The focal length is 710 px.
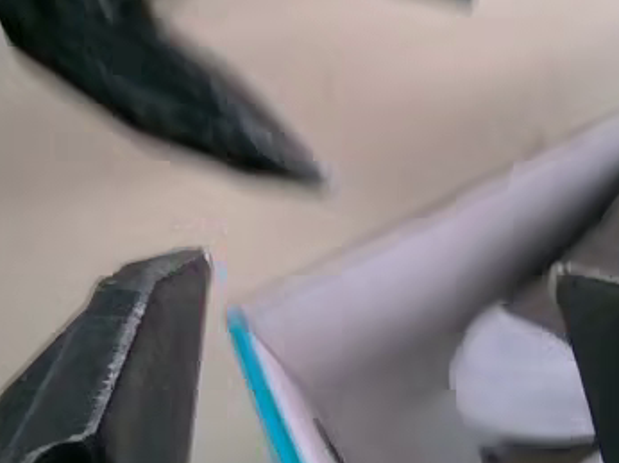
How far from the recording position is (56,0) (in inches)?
5.97

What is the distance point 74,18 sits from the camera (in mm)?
152

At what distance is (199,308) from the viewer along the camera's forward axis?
10.0cm

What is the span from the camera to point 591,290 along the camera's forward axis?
3.75 inches

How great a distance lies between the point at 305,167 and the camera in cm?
14.9

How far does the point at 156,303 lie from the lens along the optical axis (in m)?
0.080

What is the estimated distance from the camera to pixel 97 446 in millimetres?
61

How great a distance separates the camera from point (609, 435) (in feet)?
0.299

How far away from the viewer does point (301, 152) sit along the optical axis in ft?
0.488
